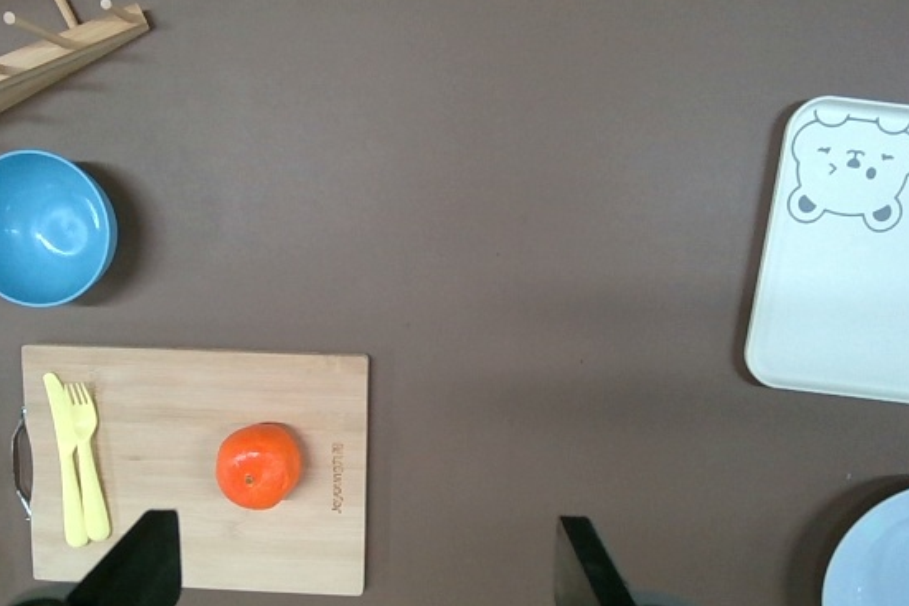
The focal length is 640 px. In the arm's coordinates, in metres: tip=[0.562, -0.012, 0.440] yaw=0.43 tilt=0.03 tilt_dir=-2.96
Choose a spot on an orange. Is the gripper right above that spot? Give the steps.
Orange: pixel (259, 458)
Where the gripper would land: (410, 336)
Offset right in the image ≈ -0.131 m
Offset up in the image ≈ -0.096 m
Image right, in the arm's axes = (cos(yaw), sin(yaw)) = (cos(0.43), sin(0.43)) = (0.909, 0.417)
Image up, in the arm's axes = (-sin(yaw), cos(yaw)) = (-0.417, 0.909)
Move = offset right × image right + offset up × image up = -0.131 × (0.909, 0.417) + (-0.096) × (-0.417, 0.909) = (-0.079, -0.142) m
Target = tip + move = (0.562, -0.012) + (-0.079, -0.142) = (0.483, -0.154) m
Length of the move = √((-0.079)² + (-0.142)²) = 0.162 m
Lined up (within 0.02 m)? 0.162 ≥ 0.02, so no
